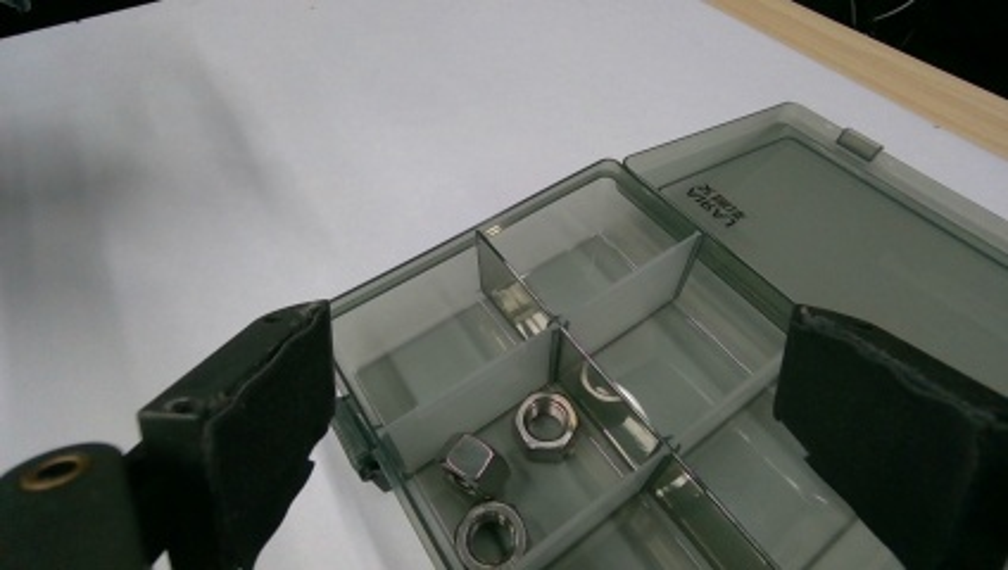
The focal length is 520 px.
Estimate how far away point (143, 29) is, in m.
0.371
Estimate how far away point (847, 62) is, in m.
0.332
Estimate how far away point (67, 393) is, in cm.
19.8
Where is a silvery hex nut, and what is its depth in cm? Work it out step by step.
Position in the image: (476, 469)
Opposite edges: (446, 444), (502, 488)
Apparent span = √((502 - 446)² + (488 - 444)²) = 71 px
Physical span ≈ 2.3 cm
Distance = focal length × physical span / apparent span = 520 × 2.3 / 71 = 16.8 cm
